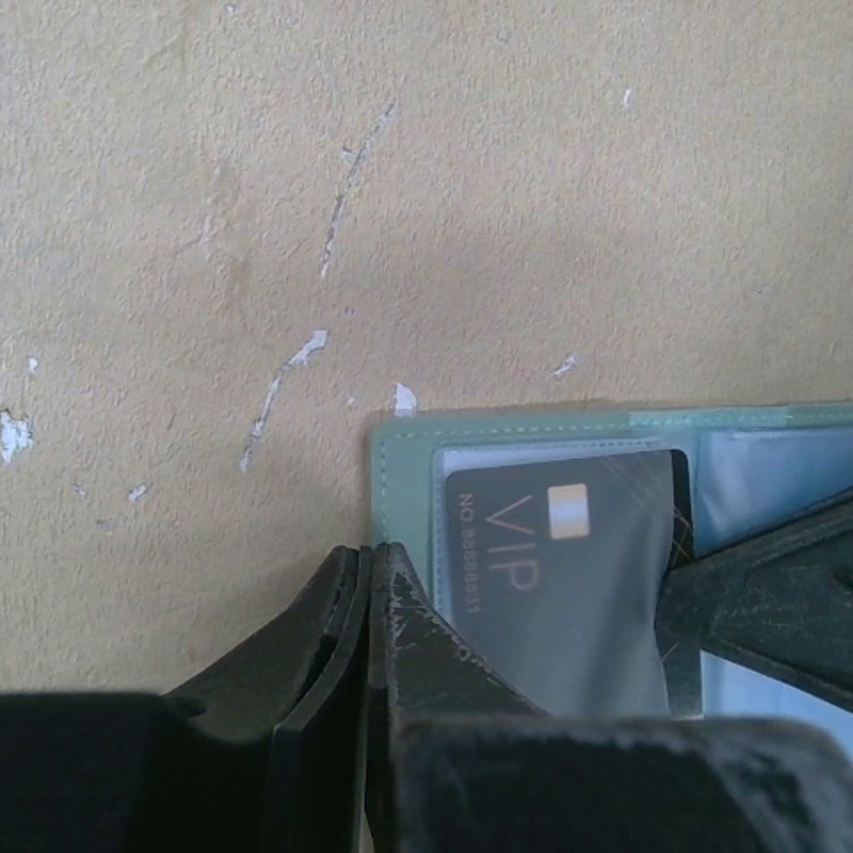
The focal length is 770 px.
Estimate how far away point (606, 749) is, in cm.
3.2
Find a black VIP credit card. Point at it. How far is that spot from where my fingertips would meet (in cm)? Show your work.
Where the fingertips would meet: pixel (371, 563), depth ≈ 14.8 cm
Black VIP credit card: pixel (569, 532), depth ≈ 16.2 cm
Forward = object depth - fingertip depth = 16.2 - 14.8 = 1.4 cm
Right of the fingertips ≈ 4.1 cm
Down from the fingertips ≈ -0.4 cm
Distance = sqrt(forward^2 + right^2 + down^2) = sqrt(1.4^2 + 4.1^2 + (-0.4)^2) = 4.4 cm
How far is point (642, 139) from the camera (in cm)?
16.4
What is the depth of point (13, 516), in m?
0.13
